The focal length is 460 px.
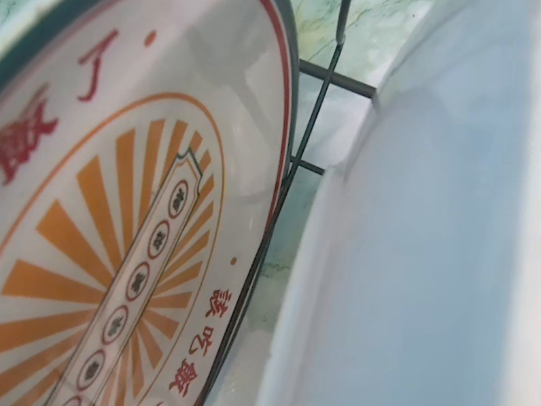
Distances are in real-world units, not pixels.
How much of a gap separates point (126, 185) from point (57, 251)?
20 mm

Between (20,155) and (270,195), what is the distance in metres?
0.12

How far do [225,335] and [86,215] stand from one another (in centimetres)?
12.7

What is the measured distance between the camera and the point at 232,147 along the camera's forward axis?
136 mm

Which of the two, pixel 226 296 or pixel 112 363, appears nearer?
pixel 112 363

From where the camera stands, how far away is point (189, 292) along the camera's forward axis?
0.15 m

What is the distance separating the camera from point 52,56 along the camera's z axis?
67 millimetres

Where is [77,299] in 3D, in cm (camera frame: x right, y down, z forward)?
(-4.2, 2.0, 9.5)

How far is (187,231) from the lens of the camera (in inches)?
5.21

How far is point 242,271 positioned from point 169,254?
0.197 ft

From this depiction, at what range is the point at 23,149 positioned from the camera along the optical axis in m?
0.07

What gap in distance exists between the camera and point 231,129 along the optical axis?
13.0 cm

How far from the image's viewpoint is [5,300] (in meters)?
0.08

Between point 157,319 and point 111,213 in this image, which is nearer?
point 111,213

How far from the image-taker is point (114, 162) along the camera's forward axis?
91 millimetres

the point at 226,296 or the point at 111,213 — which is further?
the point at 226,296

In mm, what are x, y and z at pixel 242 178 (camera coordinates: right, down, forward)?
(-9, -7, 150)
